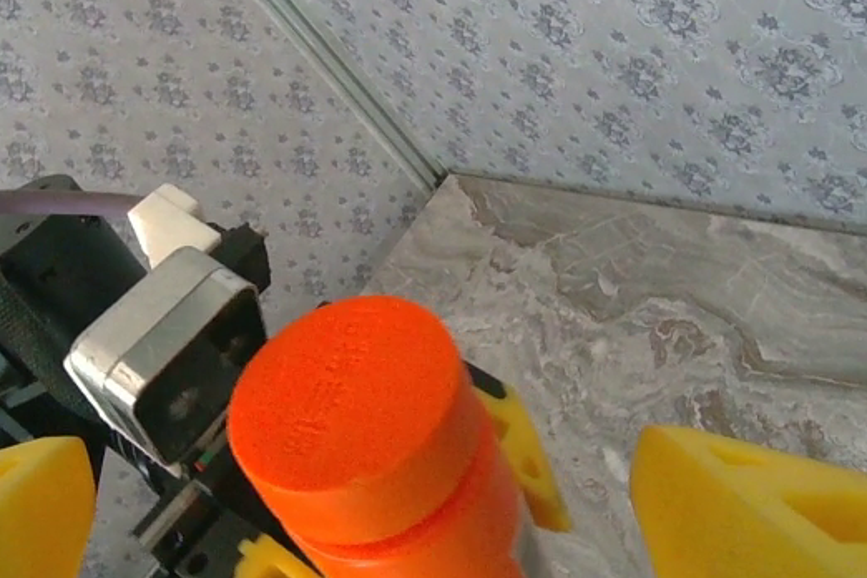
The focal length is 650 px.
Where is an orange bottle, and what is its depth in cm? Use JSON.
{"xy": [361, 431], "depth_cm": 12.3}
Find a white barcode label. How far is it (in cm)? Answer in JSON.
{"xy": [527, 552], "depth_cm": 14.7}
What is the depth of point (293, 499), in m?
0.118
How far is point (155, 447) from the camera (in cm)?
15.4
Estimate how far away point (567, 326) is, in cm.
63.6
